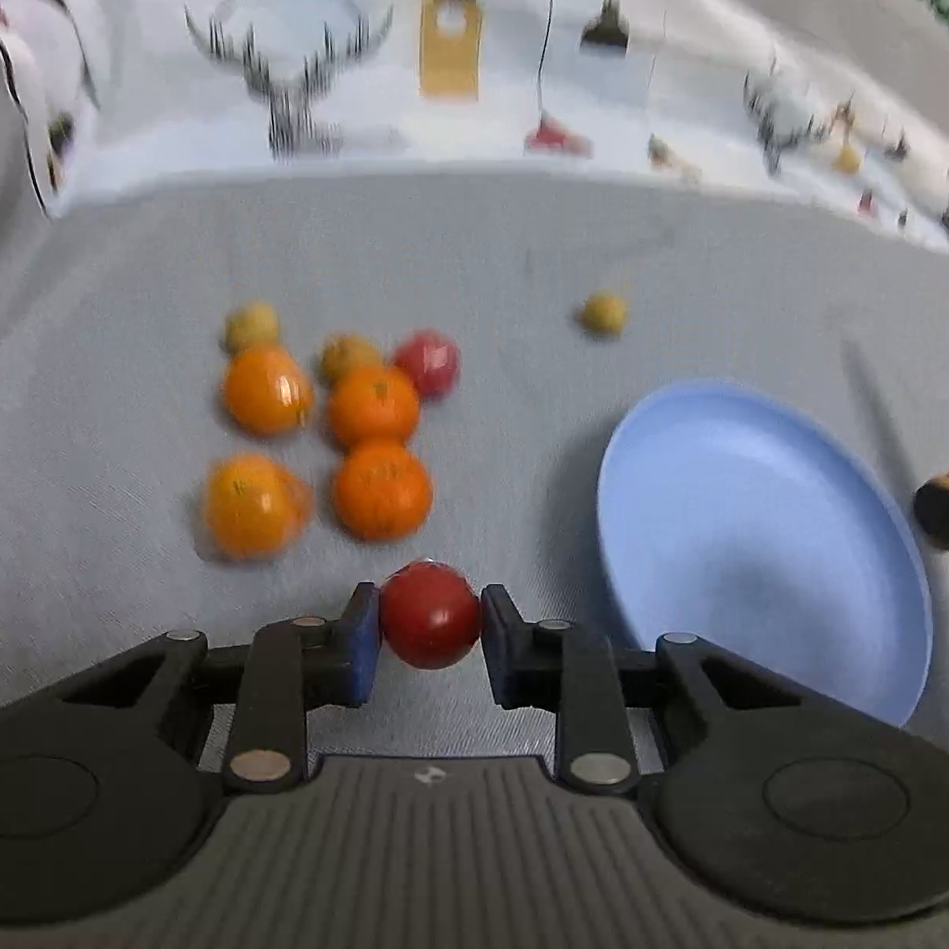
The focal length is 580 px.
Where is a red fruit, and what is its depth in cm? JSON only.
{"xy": [430, 613], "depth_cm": 13.5}
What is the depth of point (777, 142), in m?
0.592
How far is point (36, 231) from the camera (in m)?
0.306
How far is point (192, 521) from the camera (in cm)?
21.0
